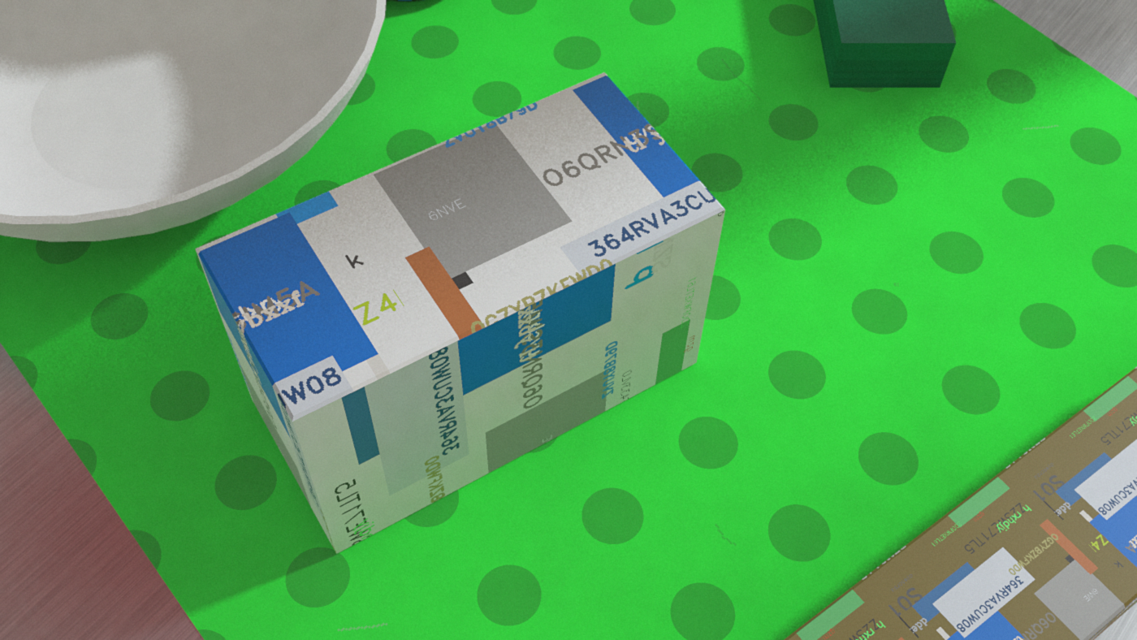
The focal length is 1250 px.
**Looking at this photo, what's the depth of the box @ (468, 302)? Roughly is fine.**
Approx. 31cm.

**Which of the point at (499, 379) and the point at (998, 297) is at the greater distance from the camera?**
The point at (998, 297).

**How much distance separates the camera from the point at (200, 475)? Roughly is fine.**
Approx. 37cm.

